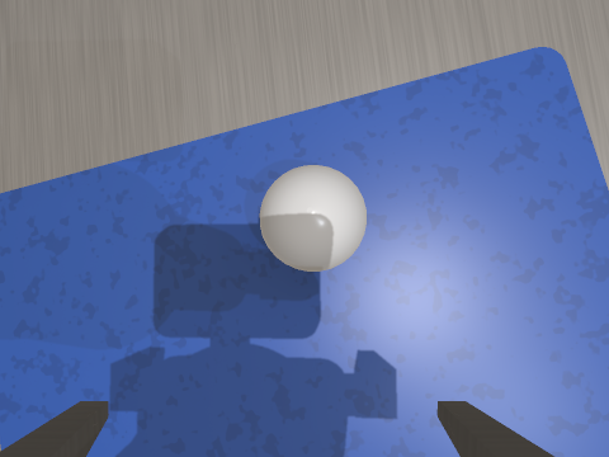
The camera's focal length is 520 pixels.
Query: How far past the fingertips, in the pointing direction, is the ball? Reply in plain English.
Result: The ball is 70 mm ahead.
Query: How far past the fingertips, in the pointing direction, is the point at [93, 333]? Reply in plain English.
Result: The point at [93, 333] is 115 mm ahead.
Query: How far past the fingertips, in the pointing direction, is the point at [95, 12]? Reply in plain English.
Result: The point at [95, 12] is 147 mm ahead.
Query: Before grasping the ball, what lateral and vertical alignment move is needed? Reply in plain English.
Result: 14 mm to the right and 40 mm up in the gripper's frame.
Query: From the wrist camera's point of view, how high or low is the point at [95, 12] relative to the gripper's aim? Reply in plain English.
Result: Shift 136 mm up to line up.
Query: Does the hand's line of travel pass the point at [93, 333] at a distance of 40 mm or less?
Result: no
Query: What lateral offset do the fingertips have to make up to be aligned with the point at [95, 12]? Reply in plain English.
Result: I'd say 87 mm to the left.
